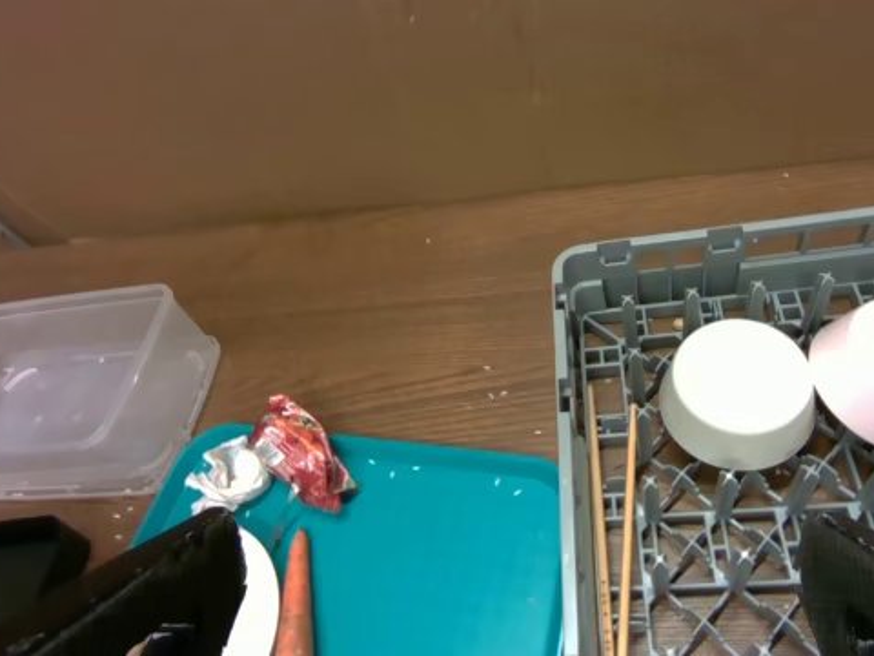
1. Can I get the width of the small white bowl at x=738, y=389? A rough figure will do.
About 11 cm
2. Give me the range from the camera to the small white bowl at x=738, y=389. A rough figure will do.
About 43 cm
